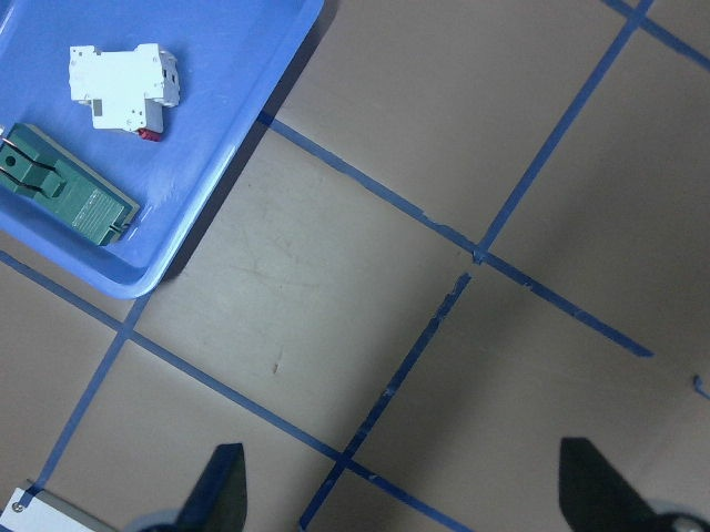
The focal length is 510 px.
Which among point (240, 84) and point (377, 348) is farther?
point (377, 348)

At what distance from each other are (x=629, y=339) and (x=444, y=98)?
0.907 feet

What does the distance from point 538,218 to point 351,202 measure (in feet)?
0.549

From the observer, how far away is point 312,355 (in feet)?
1.580

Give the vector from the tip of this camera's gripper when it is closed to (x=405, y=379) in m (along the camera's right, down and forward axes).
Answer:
(0.031, 0.049, 0.321)

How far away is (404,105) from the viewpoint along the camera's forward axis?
446mm

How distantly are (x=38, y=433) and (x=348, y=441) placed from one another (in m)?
0.306

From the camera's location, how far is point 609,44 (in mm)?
433

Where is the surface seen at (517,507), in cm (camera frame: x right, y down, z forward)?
(15.3, 23.5, 49.7)

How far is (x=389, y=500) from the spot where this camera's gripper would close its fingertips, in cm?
38.1

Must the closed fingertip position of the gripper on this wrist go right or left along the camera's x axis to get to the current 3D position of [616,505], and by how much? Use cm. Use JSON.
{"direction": "right", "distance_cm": 4.4}

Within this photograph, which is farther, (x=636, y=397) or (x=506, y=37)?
(x=636, y=397)

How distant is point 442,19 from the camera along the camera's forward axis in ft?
1.425

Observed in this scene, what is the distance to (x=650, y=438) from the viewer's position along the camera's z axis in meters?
0.483

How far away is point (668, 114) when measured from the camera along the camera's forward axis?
440mm

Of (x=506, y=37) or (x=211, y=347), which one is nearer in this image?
(x=506, y=37)

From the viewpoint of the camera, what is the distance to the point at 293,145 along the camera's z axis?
0.454 meters

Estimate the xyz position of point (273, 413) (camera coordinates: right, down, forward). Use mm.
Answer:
(-83, 143, 491)

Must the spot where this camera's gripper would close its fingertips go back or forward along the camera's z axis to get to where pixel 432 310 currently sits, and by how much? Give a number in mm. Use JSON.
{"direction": "forward", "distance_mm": 311}

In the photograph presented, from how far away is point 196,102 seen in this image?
0.447m

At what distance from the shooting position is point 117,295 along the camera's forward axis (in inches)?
17.62

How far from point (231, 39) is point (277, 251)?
187 millimetres

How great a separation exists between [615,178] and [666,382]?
0.196 m

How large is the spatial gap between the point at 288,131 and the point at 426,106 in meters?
0.122

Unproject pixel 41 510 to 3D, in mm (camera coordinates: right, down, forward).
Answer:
(-313, 241, 501)
